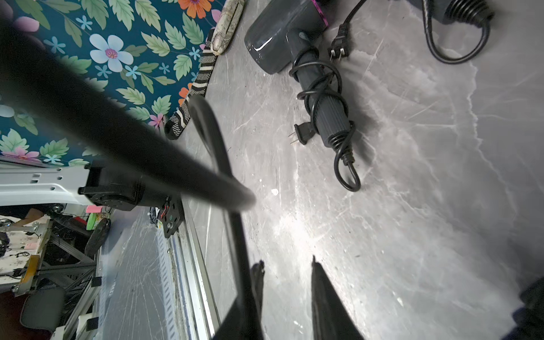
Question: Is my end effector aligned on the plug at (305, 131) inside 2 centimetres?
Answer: No.

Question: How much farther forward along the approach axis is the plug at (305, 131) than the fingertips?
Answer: 7.2 inches.

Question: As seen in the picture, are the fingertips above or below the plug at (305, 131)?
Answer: Below.

